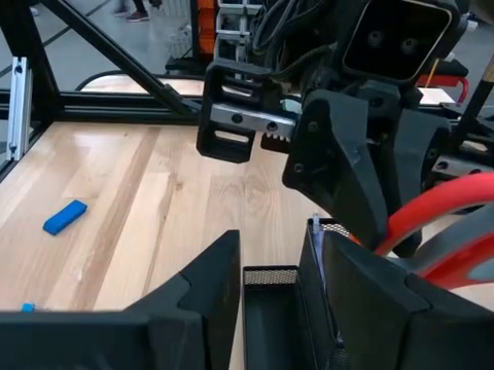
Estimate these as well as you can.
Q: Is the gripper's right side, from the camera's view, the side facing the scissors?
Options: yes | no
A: yes
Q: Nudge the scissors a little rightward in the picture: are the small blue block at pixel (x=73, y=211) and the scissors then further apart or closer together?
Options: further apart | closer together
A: further apart
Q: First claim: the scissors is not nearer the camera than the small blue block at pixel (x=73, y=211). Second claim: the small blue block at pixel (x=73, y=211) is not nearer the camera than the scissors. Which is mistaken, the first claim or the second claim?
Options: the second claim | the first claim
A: the first claim
